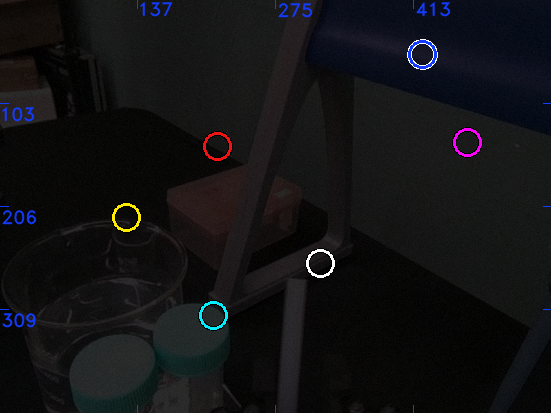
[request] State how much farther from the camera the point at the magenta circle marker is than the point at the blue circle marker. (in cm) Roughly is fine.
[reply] roughly 40 cm
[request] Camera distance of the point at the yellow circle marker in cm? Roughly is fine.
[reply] roughly 51 cm
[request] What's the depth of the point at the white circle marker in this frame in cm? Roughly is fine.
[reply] roughly 44 cm
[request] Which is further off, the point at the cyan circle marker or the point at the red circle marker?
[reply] the point at the red circle marker
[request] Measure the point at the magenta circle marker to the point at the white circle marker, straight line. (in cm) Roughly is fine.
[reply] roughly 35 cm
